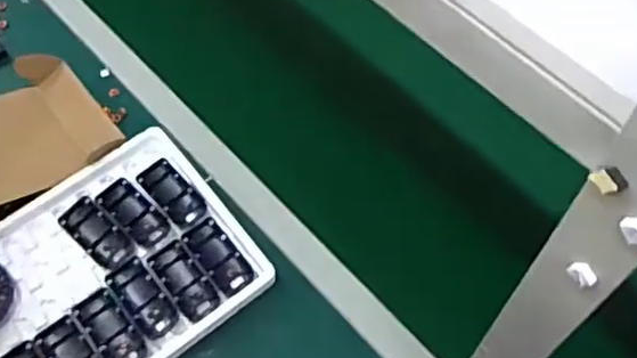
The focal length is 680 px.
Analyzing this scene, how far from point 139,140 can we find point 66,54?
0.209m

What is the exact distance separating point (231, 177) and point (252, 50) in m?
0.224

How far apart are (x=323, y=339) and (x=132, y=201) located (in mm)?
276

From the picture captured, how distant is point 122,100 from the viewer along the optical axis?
0.927 metres

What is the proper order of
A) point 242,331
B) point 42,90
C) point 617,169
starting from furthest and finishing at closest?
point 42,90 > point 242,331 > point 617,169

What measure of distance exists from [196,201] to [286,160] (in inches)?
10.34

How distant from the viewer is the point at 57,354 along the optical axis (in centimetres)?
75.3

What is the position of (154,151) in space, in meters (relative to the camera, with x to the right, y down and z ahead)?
(-0.202, -0.035, 0.850)

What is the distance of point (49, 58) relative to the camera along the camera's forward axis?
0.906m

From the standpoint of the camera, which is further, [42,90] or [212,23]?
[212,23]

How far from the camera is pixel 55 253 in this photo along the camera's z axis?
0.815 m

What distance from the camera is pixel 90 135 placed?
90.1 centimetres

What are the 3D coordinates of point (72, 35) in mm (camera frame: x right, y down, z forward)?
(-348, -204, 974)

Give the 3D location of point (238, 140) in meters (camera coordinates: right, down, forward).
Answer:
(-0.119, -0.058, 1.025)

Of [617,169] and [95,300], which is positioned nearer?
[617,169]

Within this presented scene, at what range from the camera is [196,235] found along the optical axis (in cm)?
79.9

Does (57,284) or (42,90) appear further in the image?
(42,90)

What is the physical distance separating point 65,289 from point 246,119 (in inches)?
14.12

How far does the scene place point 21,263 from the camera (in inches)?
32.14

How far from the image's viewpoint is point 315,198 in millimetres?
1070

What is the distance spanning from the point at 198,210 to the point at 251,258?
0.294 feet

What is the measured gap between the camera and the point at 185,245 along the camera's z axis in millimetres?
793

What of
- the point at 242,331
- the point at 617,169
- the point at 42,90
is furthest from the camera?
the point at 42,90
